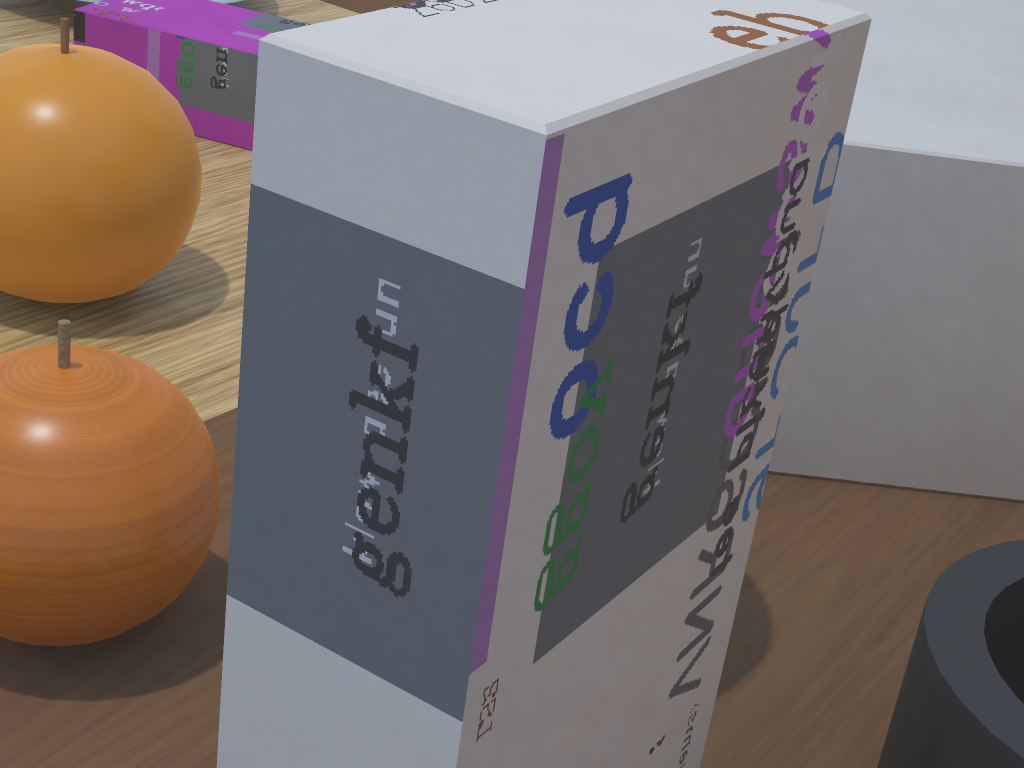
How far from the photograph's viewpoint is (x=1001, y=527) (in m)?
0.451

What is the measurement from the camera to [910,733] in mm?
313

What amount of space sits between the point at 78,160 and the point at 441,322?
0.301 m

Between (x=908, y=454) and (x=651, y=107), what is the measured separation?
29.4 centimetres

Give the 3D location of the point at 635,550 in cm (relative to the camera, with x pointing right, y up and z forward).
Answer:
(1.8, -2.4, 23.0)

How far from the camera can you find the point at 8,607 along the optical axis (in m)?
0.324

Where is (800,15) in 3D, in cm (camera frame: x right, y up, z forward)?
(4.0, 5.2, 22.7)

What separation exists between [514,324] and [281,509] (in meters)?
0.048

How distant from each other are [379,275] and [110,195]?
29.6cm

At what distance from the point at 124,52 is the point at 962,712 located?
1.536 feet

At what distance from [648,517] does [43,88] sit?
11.59 inches

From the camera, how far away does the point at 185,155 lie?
48.3 cm

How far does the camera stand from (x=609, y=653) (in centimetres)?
23.6

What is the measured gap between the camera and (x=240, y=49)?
2.063 ft

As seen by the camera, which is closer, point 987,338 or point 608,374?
point 608,374

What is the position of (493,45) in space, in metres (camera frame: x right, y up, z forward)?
(-0.002, 0.040, 0.192)

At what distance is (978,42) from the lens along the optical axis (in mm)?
537

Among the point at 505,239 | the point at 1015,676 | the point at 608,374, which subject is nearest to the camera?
the point at 505,239

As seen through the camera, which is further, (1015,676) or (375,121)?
(1015,676)

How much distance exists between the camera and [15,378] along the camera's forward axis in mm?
330

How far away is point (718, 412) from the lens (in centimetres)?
23.9

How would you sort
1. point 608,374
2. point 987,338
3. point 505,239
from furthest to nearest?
point 987,338 → point 608,374 → point 505,239

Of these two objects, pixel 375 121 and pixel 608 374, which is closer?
pixel 375 121
